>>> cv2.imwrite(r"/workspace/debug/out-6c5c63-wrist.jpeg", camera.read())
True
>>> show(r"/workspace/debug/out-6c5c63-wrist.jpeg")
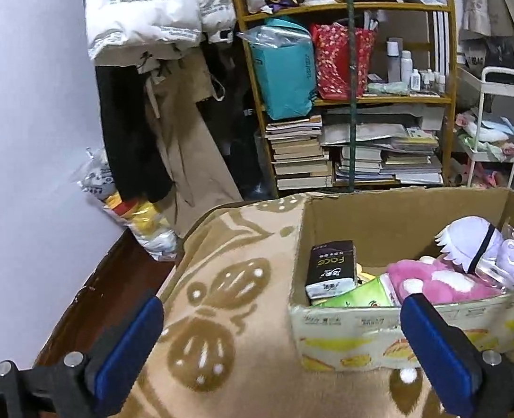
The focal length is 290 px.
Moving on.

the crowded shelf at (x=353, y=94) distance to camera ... 78.6cm
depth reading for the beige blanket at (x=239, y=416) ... 23.1cm
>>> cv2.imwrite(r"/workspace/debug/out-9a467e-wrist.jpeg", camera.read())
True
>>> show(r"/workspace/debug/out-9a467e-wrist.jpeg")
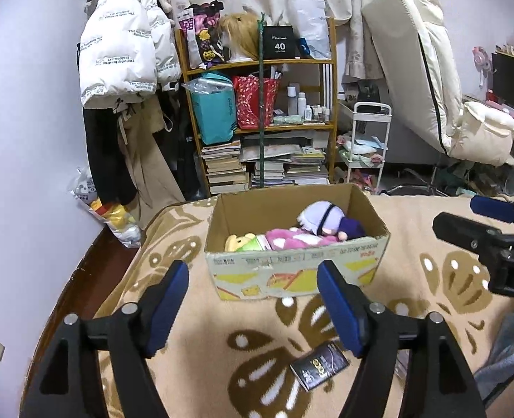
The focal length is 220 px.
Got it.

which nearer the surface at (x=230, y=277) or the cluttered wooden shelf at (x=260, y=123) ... the surface at (x=230, y=277)
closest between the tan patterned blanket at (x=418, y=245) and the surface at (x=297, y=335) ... the surface at (x=297, y=335)
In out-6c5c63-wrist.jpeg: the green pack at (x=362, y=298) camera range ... 20.8cm
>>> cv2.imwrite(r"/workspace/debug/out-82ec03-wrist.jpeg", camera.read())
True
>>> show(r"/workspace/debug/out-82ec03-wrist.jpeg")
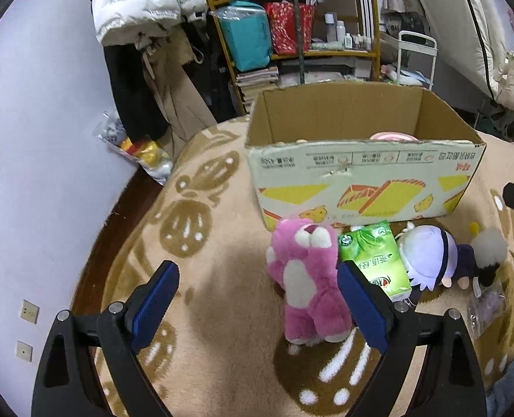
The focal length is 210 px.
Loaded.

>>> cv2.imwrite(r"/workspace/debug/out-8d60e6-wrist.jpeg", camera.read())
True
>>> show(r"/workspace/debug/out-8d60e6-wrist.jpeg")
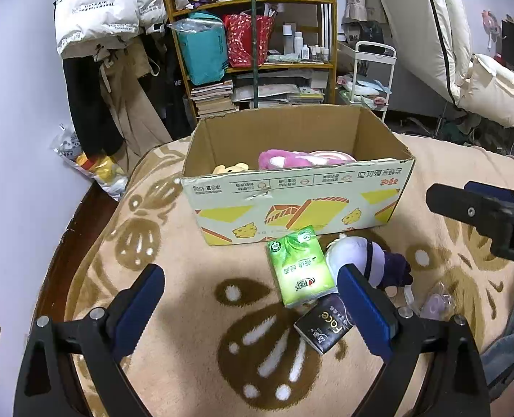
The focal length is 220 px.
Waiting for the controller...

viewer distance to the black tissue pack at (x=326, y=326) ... 18.9cm
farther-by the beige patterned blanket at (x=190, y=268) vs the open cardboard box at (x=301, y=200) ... 4.3cm
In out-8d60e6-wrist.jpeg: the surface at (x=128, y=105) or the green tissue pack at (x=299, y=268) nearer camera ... the green tissue pack at (x=299, y=268)
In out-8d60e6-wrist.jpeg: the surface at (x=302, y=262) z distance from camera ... 21.2cm
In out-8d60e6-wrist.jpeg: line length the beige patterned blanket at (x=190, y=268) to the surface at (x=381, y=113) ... 111.8cm
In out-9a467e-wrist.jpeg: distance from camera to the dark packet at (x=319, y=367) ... 21.6cm
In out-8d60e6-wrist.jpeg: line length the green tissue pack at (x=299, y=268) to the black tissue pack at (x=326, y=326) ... 6.7cm
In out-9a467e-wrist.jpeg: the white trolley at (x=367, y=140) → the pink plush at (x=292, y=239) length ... 91.4cm
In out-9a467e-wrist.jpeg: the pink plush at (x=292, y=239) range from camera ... 29.8cm
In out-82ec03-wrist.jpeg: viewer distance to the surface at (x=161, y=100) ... 77.6cm
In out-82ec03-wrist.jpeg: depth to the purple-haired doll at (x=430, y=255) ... 13.9cm
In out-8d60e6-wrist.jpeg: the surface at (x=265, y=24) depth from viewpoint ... 67.6cm
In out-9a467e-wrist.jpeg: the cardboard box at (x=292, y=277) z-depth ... 28.1cm
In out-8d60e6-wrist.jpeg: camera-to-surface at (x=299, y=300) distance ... 19.8cm
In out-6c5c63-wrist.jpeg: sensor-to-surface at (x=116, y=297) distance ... 102.7cm
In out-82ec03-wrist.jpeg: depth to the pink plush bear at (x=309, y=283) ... 15.7cm
